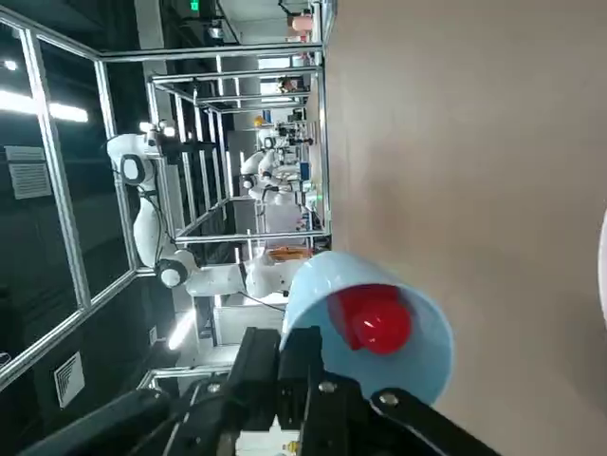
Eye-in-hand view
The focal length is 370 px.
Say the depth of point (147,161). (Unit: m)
1.31
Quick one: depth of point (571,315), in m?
0.25
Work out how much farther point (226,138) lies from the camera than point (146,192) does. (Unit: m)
4.68
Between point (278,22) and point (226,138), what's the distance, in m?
2.15
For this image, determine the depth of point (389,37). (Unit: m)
0.65
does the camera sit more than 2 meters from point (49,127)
no
